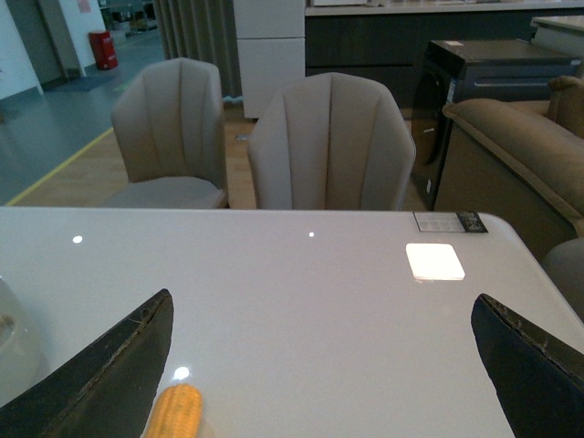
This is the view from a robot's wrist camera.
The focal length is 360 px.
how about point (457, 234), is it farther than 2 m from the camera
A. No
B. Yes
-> A
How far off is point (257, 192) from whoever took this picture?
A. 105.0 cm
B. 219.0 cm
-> A
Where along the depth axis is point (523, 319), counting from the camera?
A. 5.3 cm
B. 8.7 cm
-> B
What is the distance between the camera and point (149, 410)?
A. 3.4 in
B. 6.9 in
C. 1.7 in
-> A
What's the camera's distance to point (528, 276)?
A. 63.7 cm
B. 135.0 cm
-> A
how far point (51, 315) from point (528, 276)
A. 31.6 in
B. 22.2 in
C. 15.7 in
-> A
